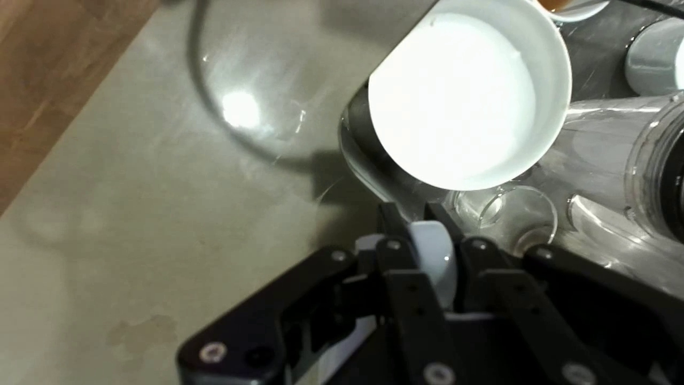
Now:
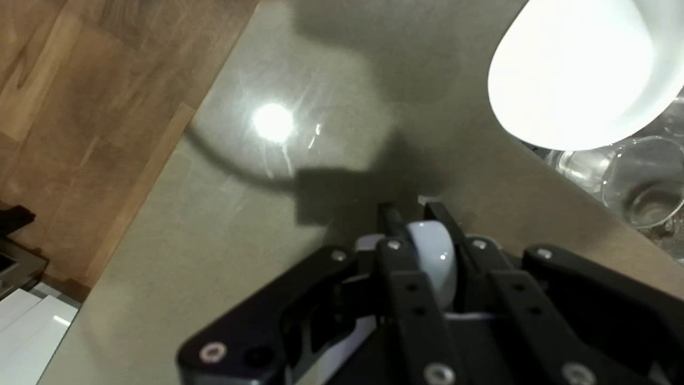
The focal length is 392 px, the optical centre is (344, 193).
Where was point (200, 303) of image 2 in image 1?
[69, 295]
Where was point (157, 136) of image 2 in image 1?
hidden
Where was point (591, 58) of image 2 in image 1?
[481, 112]
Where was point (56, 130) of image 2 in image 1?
[2, 88]
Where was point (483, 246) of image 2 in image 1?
on the gripper
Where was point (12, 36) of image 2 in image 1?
out of view
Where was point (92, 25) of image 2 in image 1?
out of view
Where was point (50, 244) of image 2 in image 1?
out of view
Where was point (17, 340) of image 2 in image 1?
out of view
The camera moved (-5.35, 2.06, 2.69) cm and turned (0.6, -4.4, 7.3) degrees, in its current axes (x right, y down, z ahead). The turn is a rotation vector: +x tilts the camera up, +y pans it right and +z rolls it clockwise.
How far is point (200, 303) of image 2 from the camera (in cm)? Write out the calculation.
Match in image 1: (69, 295)
Lens distortion: small
Corrected for the turn = (69, 295) rotated by (-0.6, 4.4, -7.3) degrees = (125, 325)
Disparity in x = 125 - 200 = -75 px
Pixels from centre = 125 - 344 = -219 px
Depth = (focal length × move right - pixels from centre × move ahead) / disparity = (392 × (-5.35) - (-219) × 2.69) / (-75) = (-2097.2 - (-589.11)) / (-75) = -1508.09 / (-75) = 20.1 cm
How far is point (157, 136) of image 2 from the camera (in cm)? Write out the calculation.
Match in image 1: hidden, so can't triangulate
Depth ≈ 107.9 cm
